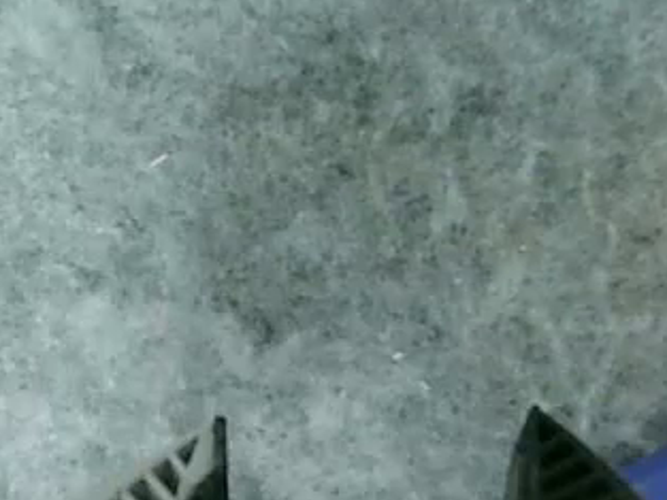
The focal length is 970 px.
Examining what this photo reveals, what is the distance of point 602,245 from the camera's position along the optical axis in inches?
5.00

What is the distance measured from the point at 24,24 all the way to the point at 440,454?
0.254ft

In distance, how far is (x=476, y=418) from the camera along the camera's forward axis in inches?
5.13

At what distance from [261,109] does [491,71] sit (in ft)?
0.097

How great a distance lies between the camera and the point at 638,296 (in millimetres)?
128

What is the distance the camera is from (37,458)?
129 millimetres

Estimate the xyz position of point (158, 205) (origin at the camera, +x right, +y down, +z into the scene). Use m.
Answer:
(-0.023, -0.006, 0.124)

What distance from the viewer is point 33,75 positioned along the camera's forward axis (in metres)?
0.122

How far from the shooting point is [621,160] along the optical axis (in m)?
0.126

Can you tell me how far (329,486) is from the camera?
0.131 meters

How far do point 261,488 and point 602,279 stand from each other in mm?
54

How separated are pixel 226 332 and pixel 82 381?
0.021 m

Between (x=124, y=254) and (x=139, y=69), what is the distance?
2.3 centimetres

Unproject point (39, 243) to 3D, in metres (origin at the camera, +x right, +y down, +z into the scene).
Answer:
(-0.038, -0.001, 0.125)

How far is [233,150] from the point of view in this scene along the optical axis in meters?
0.124

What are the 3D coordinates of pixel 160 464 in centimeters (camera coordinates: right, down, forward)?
(-2.0, 2.5, 11.0)

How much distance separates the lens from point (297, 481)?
13.1 cm

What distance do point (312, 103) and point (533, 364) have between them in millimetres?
46
